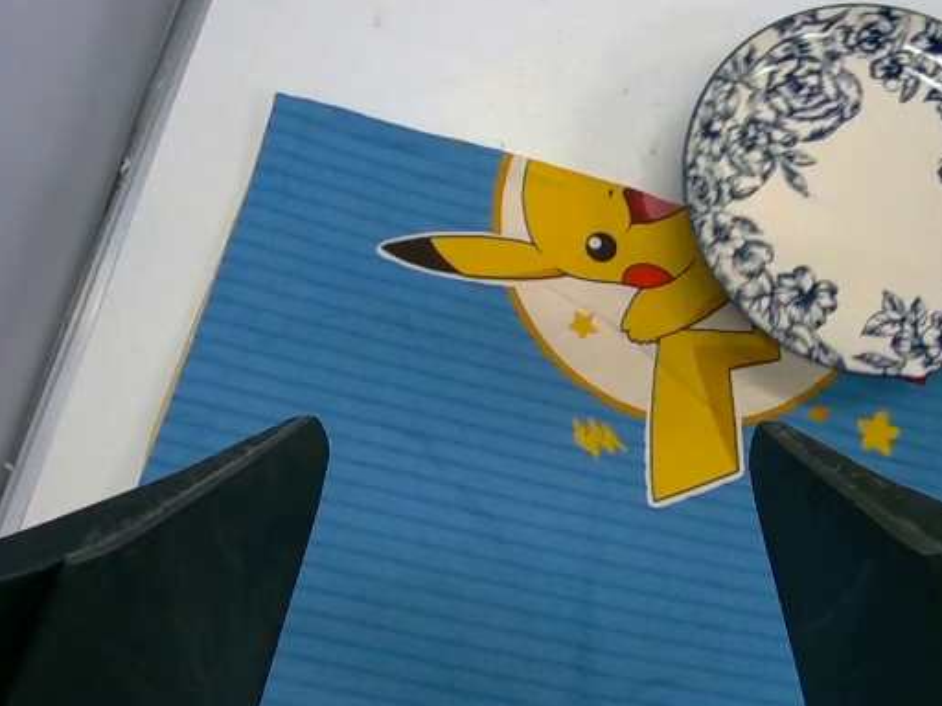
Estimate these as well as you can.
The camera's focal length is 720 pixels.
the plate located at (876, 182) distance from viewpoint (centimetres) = 40
